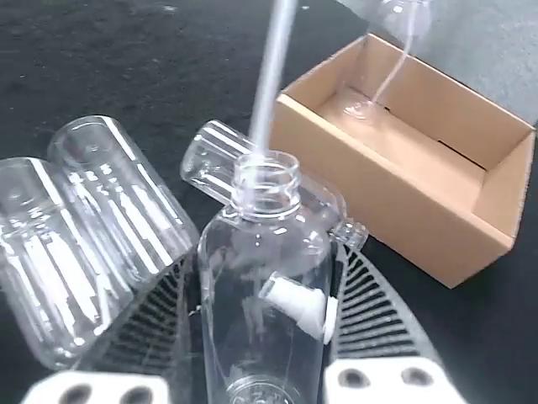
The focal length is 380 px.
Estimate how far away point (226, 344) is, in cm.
12.0
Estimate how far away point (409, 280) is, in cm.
23.8
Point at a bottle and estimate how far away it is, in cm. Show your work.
Pixel: (266, 263)
Opposite edges: (201, 283), (330, 275)
Size in pixels = √((330 - 201)² + (283 - 275)²) = 129 px
True size ≈ 4.0 cm
Distance = focal length × true size / size in pixels = 380 × 4.0 / 129 = 11.8 cm
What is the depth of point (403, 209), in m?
0.232
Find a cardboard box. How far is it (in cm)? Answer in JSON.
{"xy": [432, 174], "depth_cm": 30.9}
